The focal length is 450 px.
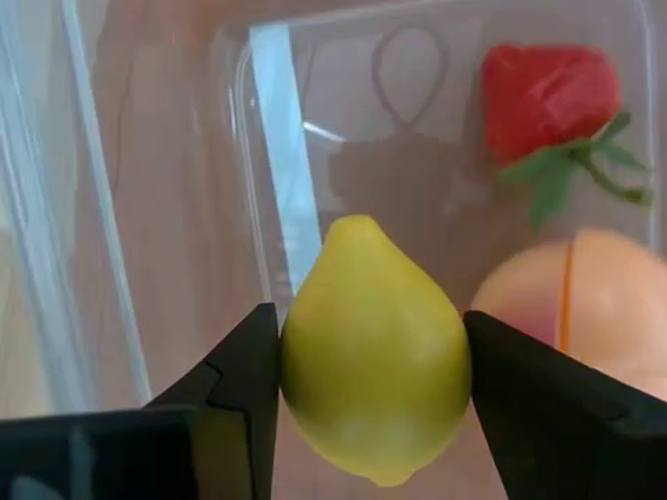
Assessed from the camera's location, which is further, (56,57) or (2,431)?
(56,57)

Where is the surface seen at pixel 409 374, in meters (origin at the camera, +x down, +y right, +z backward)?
(0.023, 0.014, -0.084)

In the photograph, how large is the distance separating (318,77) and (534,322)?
0.301 feet

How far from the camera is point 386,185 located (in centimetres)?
13.8

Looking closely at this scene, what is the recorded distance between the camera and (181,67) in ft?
0.454

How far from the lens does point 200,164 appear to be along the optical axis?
14.2cm

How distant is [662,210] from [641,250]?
0.034 m

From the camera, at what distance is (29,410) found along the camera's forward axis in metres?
0.161

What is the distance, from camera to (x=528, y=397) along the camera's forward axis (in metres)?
0.080

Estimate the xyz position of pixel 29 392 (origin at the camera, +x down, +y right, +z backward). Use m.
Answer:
(0.052, -0.110, -0.161)

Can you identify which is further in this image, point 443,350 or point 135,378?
point 135,378

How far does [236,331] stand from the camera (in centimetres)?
9.0

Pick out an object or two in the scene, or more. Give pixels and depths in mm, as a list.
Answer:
- yellow lemon (377, 363): 84 mm
- green stalk (602, 179): 131 mm
- peach-coloured round fruit (600, 314): 101 mm

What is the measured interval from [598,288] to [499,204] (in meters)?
0.041

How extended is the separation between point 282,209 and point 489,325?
7.3 centimetres

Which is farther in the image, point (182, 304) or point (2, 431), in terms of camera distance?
point (182, 304)

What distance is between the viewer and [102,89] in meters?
0.144

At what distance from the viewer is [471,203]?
0.449 ft
